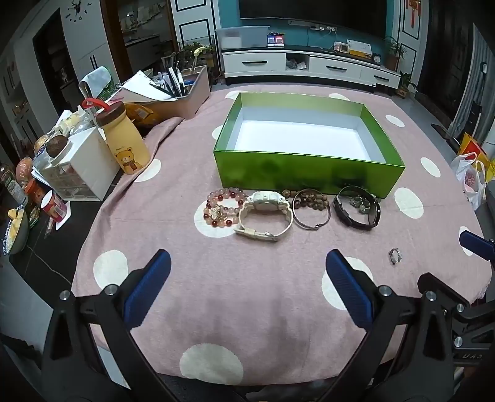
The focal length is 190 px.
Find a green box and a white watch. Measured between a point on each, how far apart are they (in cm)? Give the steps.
Green box: at (270, 137), depth ≈ 36.5 cm
White watch: at (262, 200), depth ≈ 23.1 cm
Gap across the image ≈ 12.5 cm
Depth gap = 36.5 − 23.1 = 13.4 cm
Straight-line distance = √(gap across the image² + depth gap²) = √(12.5² + 13.4²) = 18.3 cm
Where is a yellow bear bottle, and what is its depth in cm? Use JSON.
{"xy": [126, 144], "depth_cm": 29.0}
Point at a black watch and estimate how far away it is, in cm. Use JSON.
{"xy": [372, 207], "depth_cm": 23.4}
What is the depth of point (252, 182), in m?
0.275
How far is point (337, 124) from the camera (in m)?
0.377
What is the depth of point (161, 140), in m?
0.377
